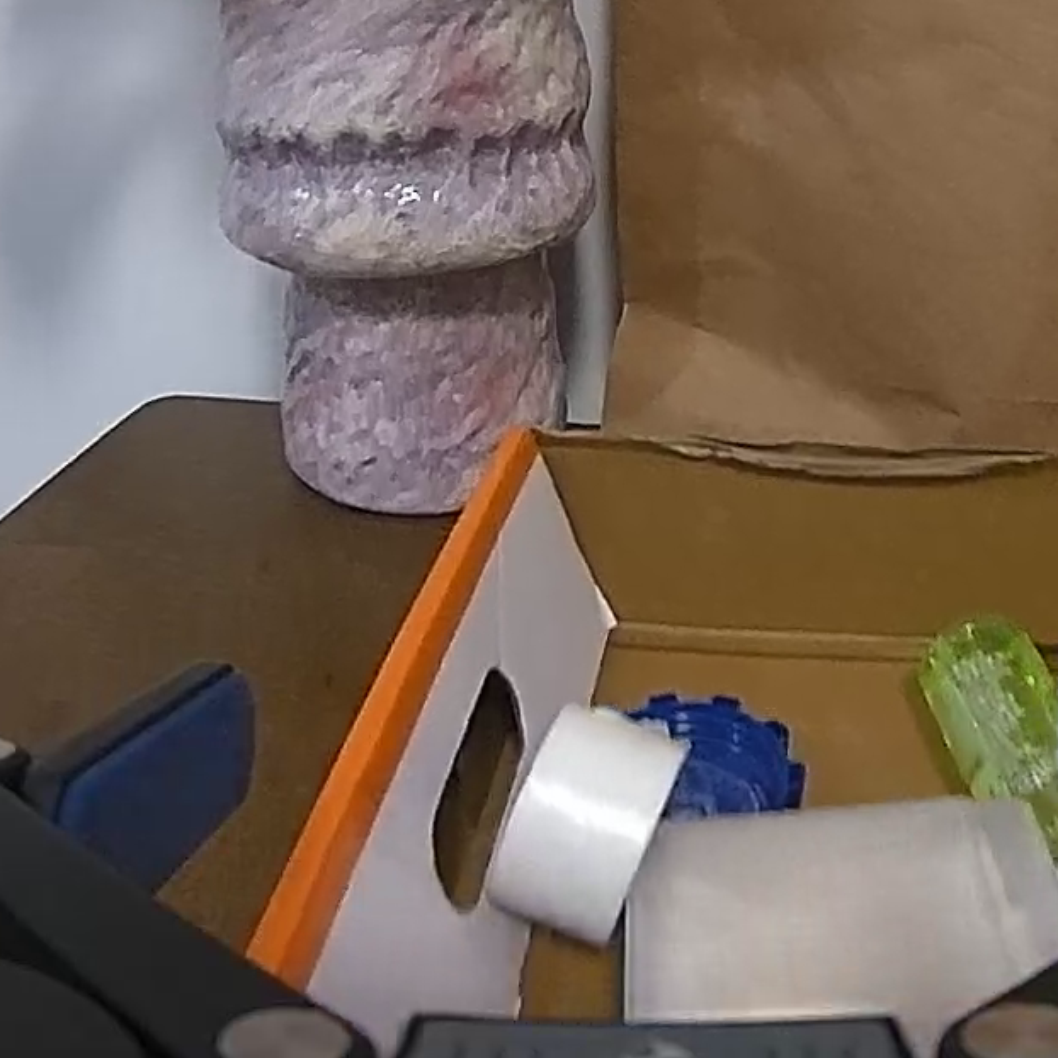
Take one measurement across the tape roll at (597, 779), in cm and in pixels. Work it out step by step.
True size: about 2.6 cm
Edges: (514, 793), (646, 846)
Size in the image = sqrt((646 - 514)^2 + (846 - 793)^2) = 142 px
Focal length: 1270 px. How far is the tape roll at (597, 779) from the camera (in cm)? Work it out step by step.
Depth = focal length * true size / size in the image = 1270 * 2.6 / 142 = 23.3 cm
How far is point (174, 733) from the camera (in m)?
0.118
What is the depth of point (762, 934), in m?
0.211
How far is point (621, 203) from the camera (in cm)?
46.0
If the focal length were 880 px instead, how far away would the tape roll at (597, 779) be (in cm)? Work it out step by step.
Depth = focal length * true size / size in the image = 880 * 2.6 / 142 = 16.1 cm
